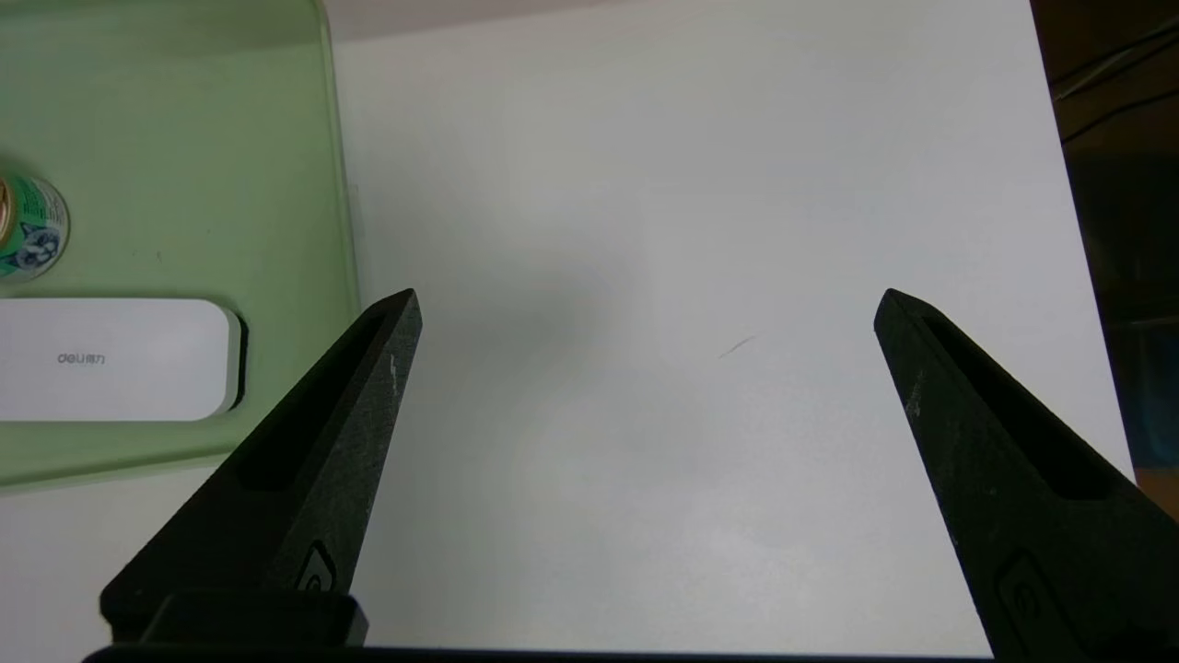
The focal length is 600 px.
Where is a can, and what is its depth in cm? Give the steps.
Position in the image: (32, 226)
Edge pixels: (35, 177), (35, 277)
Apparent size = 277 - 177 = 100 px
True size ~ 5.3 cm
Distance from the camera = focal length * true size / apparent size = 600 * 5.3 / 100 = 31.8 cm
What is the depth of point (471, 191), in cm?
33.7
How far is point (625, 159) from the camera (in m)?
0.340
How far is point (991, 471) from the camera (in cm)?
7.9
